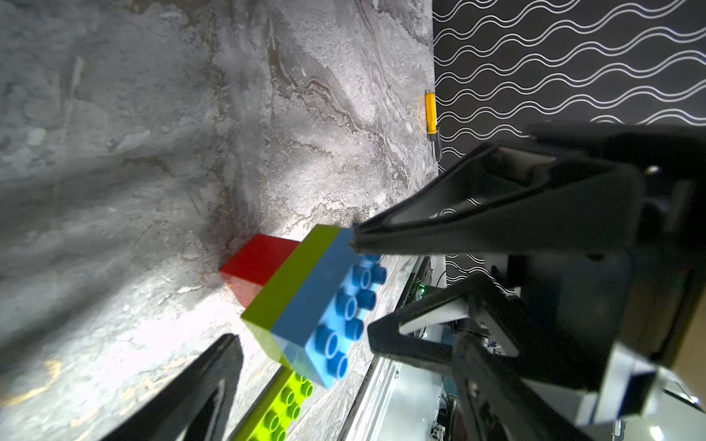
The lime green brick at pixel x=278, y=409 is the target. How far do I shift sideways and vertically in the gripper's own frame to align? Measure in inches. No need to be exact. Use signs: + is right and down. -2, 4
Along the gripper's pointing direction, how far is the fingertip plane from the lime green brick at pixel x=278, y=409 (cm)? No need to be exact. 3
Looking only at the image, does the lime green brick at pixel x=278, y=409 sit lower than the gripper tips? yes
